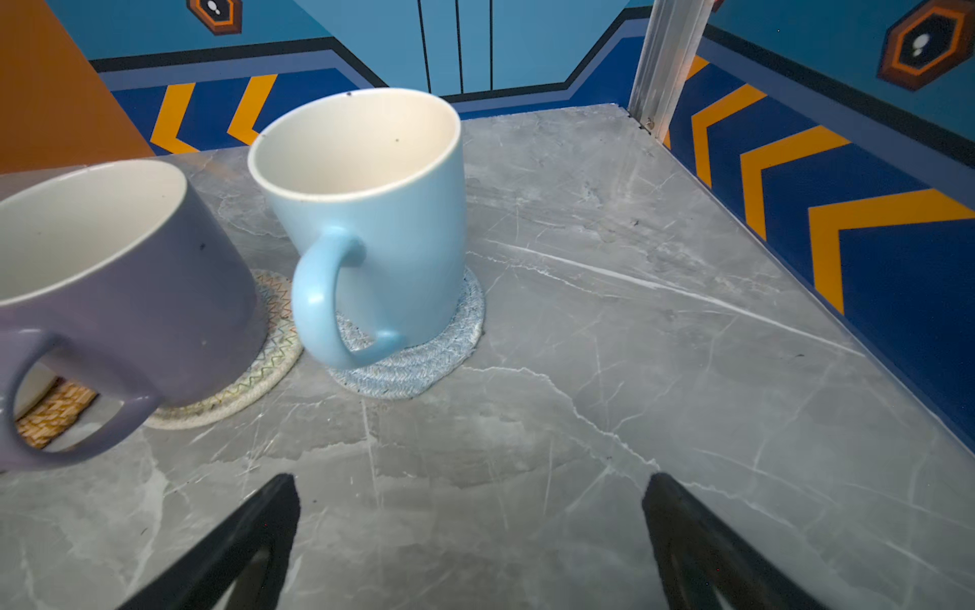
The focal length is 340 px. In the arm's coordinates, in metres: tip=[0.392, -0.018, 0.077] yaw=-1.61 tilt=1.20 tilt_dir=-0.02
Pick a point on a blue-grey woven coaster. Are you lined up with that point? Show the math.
Blue-grey woven coaster: at (422, 370)
Where the gripper would land if it went straight down: (479, 537)
Error right in the image ≈ -0.030 m
Error up in the image ≈ 0.072 m
Image right, in the arm's axes = (cos(yaw), sin(yaw)) = (cos(-1.61), sin(-1.61)) = (-0.039, -0.999)
Image up, in the arm's axes = (-sin(yaw), cos(yaw)) = (0.999, -0.039)
Move = error right × image right + error up × image up = -0.030 × (-0.039, -0.999) + 0.072 × (0.999, -0.039) = (0.073, 0.027) m
Target = tip + move = (0.392, -0.018) + (0.073, 0.027) = (0.465, 0.009) m
Length of the move = √(0.073² + 0.027²) = 0.078 m
Lined up (within 0.02 m)? 0.078 ≥ 0.02, so no
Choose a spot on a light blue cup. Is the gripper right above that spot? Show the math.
Light blue cup: at (380, 211)
Where the gripper would land if it went straight down: (479, 537)
Error right in the image ≈ -0.029 m
Error up in the image ≈ 0.071 m
Image right, in the arm's axes = (cos(yaw), sin(yaw)) = (cos(-1.61), sin(-1.61)) = (-0.039, -0.999)
Image up, in the arm's axes = (-sin(yaw), cos(yaw)) = (0.999, -0.039)
Move = error right × image right + error up × image up = -0.029 × (-0.039, -0.999) + 0.071 × (0.999, -0.039) = (0.072, 0.026) m
Target = tip + move = (0.392, -0.018) + (0.072, 0.026) = (0.464, 0.008) m
Length of the move = √(0.072² + 0.026²) = 0.077 m
Lined up (within 0.02 m)? 0.077 ≥ 0.02, so no
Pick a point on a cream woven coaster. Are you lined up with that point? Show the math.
Cream woven coaster: at (253, 380)
Where the gripper would land if it went straight down: (479, 537)
Error right in the image ≈ -0.123 m
Error up in the image ≈ 0.068 m
Image right, in the arm's axes = (cos(yaw), sin(yaw)) = (cos(-1.61), sin(-1.61)) = (-0.039, -0.999)
Image up, in the arm's axes = (-sin(yaw), cos(yaw)) = (0.999, -0.039)
Move = error right × image right + error up × image up = -0.123 × (-0.039, -0.999) + 0.068 × (0.999, -0.039) = (0.073, 0.120) m
Target = tip + move = (0.392, -0.018) + (0.073, 0.120) = (0.465, 0.102) m
Length of the move = √(0.073² + 0.120²) = 0.140 m
Lined up (within 0.02 m)? 0.140 ≥ 0.02, so no
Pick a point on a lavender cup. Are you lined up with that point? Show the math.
Lavender cup: at (121, 295)
Where the gripper would land if it went straight down: (479, 537)
Error right in the image ≈ -0.129 m
Error up in the image ≈ 0.061 m
Image right, in the arm's axes = (cos(yaw), sin(yaw)) = (cos(-1.61), sin(-1.61)) = (-0.039, -0.999)
Image up, in the arm's axes = (-sin(yaw), cos(yaw)) = (0.999, -0.039)
Move = error right × image right + error up × image up = -0.129 × (-0.039, -0.999) + 0.061 × (0.999, -0.039) = (0.066, 0.126) m
Target = tip + move = (0.392, -0.018) + (0.066, 0.126) = (0.458, 0.108) m
Length of the move = √(0.066² + 0.126²) = 0.142 m
Lined up (within 0.02 m)? 0.142 ≥ 0.02, so no
